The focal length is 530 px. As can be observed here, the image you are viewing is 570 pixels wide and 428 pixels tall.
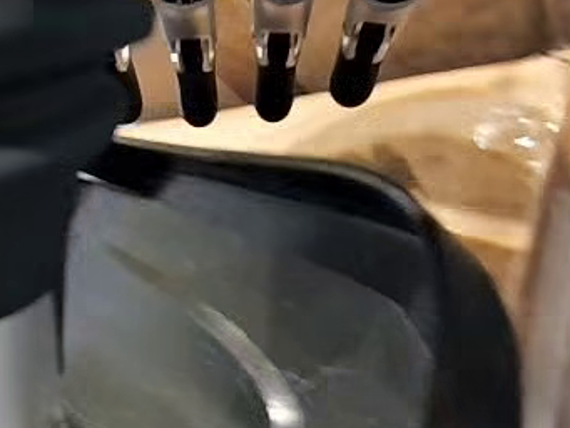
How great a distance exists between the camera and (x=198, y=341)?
0.15 metres

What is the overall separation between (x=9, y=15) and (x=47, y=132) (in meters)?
0.01

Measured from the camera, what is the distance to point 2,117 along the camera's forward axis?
0.05m

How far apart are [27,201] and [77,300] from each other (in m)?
0.15

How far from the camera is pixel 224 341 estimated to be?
15.0 centimetres

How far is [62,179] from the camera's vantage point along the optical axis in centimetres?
5.8

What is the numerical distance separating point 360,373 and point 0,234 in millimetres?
92

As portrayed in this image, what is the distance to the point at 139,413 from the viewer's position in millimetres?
157

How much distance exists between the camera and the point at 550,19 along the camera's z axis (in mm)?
205

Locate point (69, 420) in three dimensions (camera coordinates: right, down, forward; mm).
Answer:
(-73, 70, 172)

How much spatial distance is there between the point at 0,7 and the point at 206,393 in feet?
0.41

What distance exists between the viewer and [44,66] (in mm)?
50

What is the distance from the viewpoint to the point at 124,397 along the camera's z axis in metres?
0.16

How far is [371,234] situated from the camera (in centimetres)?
13.4

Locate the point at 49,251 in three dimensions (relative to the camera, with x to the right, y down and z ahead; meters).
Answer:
(-0.029, 0.005, 0.062)

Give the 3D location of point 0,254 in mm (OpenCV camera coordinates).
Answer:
(-32, 5, 57)
